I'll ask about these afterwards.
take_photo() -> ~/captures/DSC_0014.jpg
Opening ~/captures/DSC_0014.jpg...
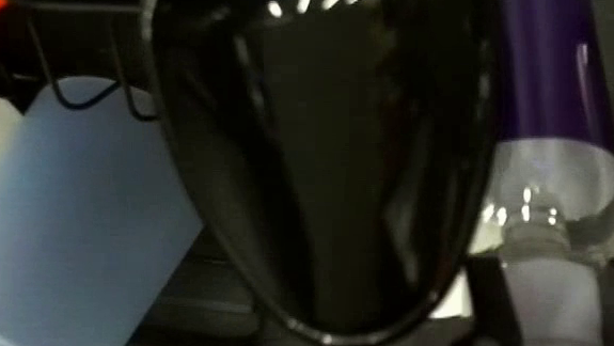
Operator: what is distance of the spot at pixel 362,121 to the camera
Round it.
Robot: 11 centimetres.
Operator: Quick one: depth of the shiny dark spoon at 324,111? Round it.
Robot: 11 centimetres.
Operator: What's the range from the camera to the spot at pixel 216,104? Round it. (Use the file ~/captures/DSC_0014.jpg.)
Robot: 11 centimetres.
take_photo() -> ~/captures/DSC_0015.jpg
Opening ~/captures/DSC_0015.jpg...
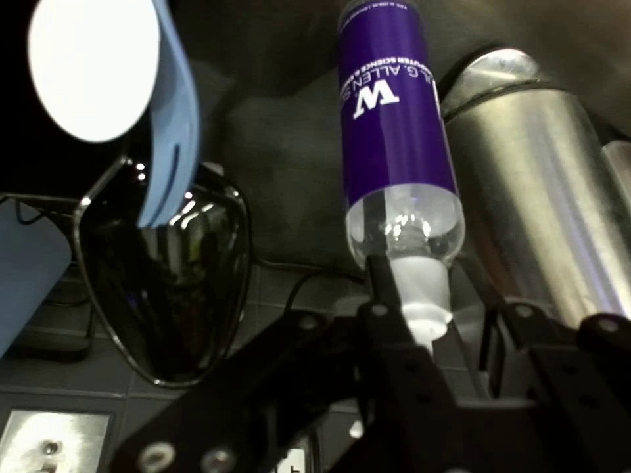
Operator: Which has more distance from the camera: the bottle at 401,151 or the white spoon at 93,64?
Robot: The bottle.
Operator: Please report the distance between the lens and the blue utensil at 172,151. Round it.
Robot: 14 centimetres.
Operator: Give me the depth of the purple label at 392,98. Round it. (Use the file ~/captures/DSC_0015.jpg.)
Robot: 20 centimetres.
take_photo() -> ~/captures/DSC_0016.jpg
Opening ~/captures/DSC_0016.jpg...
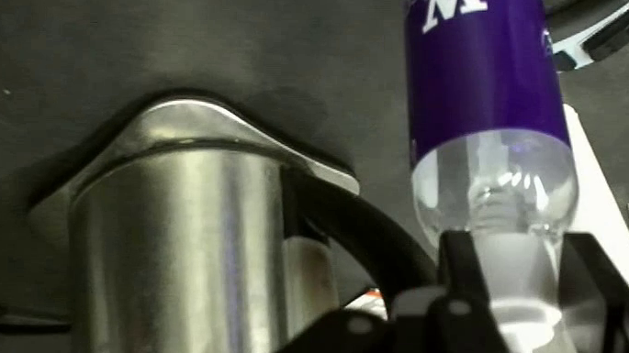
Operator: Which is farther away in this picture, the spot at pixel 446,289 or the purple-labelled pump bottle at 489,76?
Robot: The purple-labelled pump bottle at 489,76.
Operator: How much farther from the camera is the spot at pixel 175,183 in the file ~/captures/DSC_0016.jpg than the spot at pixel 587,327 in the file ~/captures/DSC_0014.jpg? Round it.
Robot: 22 centimetres.
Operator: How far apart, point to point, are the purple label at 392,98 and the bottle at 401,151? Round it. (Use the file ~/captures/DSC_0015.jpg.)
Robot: 3 centimetres.
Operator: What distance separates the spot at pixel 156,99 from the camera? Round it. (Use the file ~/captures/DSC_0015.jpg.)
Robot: 14 centimetres.
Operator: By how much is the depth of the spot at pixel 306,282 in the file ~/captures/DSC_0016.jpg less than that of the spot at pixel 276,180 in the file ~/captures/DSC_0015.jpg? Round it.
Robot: 6 centimetres.
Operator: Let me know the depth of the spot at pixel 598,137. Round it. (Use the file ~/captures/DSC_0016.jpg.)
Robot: 47 centimetres.
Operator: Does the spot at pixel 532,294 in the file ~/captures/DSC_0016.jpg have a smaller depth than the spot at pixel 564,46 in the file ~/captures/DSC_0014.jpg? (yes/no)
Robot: Yes.
